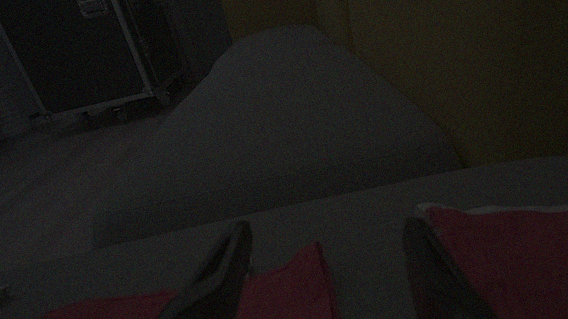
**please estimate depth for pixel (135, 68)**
Close to 2.464 meters.

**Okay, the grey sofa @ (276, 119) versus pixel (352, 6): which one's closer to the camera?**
It looks like the grey sofa @ (276, 119) is nearer.

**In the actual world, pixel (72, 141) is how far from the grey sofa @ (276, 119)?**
roughly 2.255 meters

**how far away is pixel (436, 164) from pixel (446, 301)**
Approximately 0.473 meters.

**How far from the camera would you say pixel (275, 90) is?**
The camera is 0.829 meters from pixel (275, 90).

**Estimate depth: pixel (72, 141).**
That's 2.481 meters.

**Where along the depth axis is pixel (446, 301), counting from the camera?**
About 0.074 meters.

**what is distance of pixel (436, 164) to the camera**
0.511 meters from the camera.

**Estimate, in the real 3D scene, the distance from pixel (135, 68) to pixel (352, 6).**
That's roughly 1.596 meters.

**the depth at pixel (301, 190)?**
Approximately 0.507 meters.

